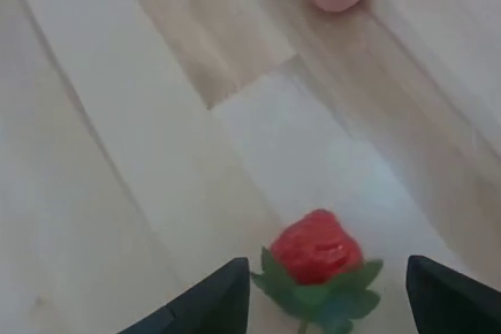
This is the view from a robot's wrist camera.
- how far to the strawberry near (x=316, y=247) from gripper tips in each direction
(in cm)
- That's 0.4cm left, 0.4cm up and 0.7cm forward.
